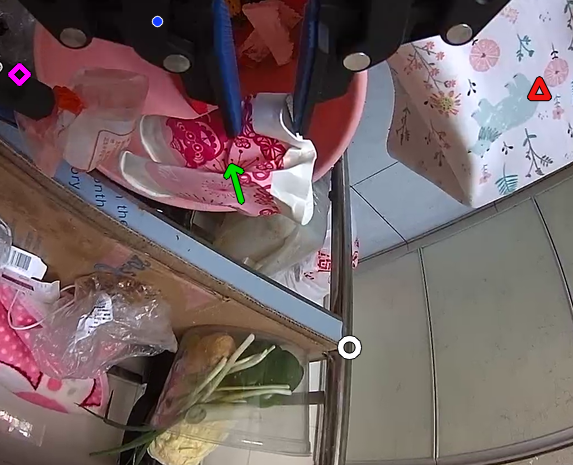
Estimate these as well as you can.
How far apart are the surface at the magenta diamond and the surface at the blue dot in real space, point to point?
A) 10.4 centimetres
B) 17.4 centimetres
A

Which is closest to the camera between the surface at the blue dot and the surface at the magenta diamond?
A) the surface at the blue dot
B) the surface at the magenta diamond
A

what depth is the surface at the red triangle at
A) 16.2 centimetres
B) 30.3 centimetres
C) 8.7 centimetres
A

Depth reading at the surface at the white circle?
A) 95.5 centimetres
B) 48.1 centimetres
B

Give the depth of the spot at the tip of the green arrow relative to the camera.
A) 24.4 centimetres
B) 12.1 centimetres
B

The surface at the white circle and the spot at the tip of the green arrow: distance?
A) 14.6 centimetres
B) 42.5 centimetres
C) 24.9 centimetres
B

